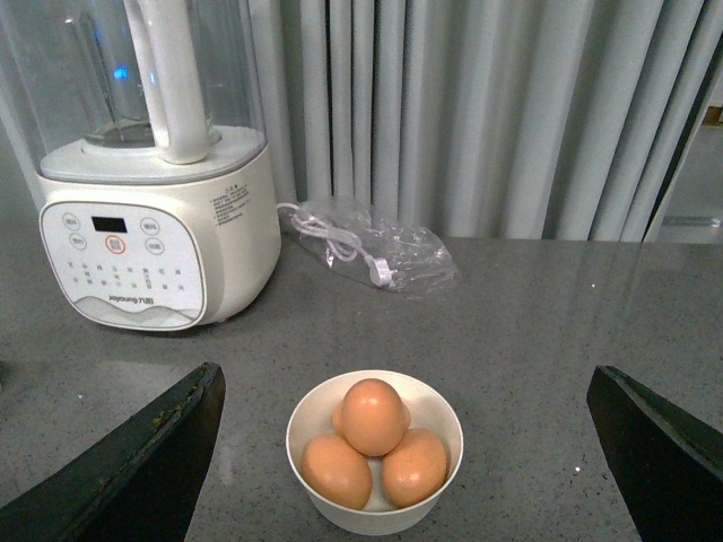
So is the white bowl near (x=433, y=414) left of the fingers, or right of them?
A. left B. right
B
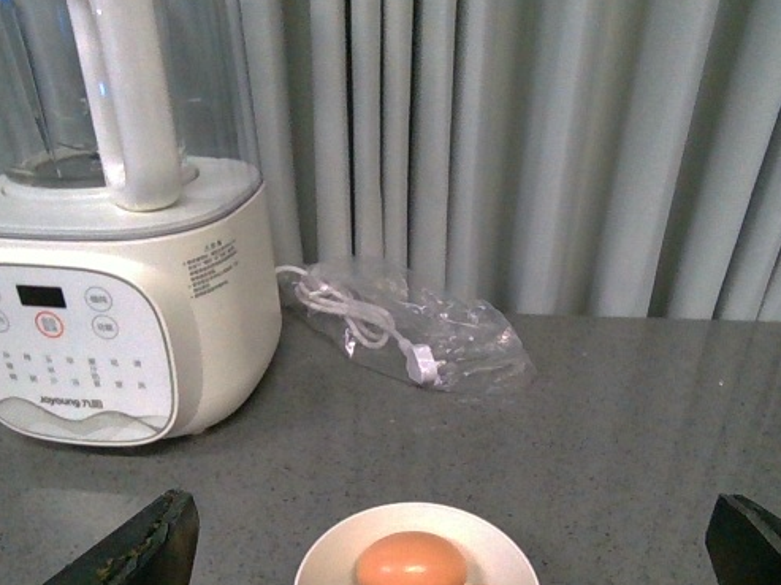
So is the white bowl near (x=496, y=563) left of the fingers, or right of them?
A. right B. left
A
